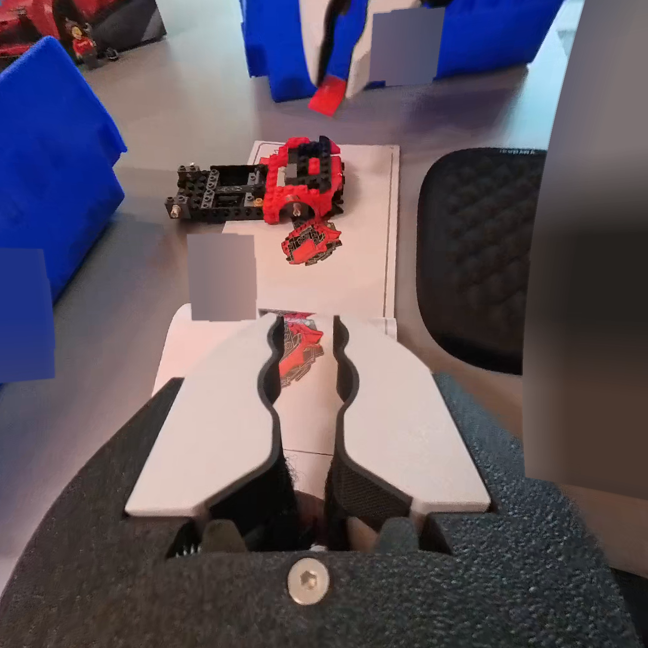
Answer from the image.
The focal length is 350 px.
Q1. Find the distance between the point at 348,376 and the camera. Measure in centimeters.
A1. 9.8

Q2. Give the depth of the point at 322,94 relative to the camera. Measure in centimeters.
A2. 22.0

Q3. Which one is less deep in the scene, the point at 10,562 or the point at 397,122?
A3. point at 10,562

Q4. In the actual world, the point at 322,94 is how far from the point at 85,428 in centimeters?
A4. 23.9

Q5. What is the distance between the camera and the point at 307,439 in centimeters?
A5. 17.1

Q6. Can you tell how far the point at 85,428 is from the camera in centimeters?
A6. 18.0

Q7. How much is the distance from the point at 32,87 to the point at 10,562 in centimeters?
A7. 23.6

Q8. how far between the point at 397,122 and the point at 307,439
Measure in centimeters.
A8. 29.9

